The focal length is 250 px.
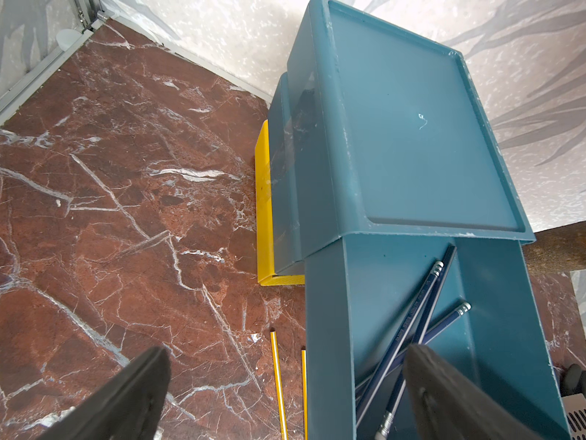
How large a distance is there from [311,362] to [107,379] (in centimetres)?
22.7

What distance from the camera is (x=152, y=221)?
317 millimetres

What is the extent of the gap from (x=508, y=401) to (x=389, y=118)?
0.249 m

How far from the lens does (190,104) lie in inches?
15.49

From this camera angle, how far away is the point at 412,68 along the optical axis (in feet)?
0.779

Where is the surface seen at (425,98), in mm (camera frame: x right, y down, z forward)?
(121, -104, 229)

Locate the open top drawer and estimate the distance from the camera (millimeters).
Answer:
(327, 323), 164 millimeters

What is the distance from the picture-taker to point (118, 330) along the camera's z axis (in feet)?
0.878

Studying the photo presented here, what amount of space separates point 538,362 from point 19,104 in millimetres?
610

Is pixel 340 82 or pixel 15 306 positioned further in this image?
pixel 15 306

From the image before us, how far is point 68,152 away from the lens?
306mm

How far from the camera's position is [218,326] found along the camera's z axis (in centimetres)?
30.6

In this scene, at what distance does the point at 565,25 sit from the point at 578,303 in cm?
61.0

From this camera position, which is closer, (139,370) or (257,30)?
(139,370)

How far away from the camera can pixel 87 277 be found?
0.893ft

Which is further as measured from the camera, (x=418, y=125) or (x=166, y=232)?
(x=166, y=232)

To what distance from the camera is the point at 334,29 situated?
20.9cm

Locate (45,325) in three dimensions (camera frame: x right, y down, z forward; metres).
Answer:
(-0.256, 0.102, 0.246)
